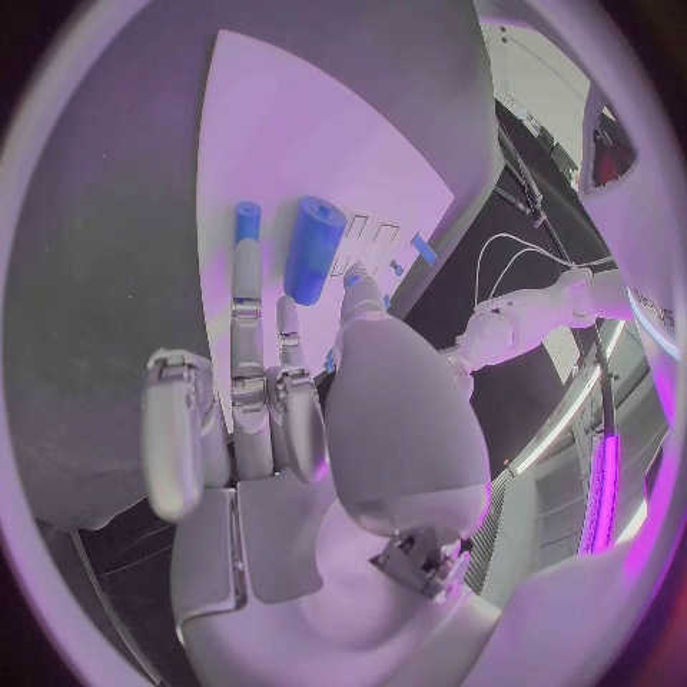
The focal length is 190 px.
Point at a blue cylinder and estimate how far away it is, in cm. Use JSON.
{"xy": [321, 225], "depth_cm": 10.5}
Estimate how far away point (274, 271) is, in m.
0.141
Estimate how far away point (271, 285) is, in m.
0.149
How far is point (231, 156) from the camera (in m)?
0.068
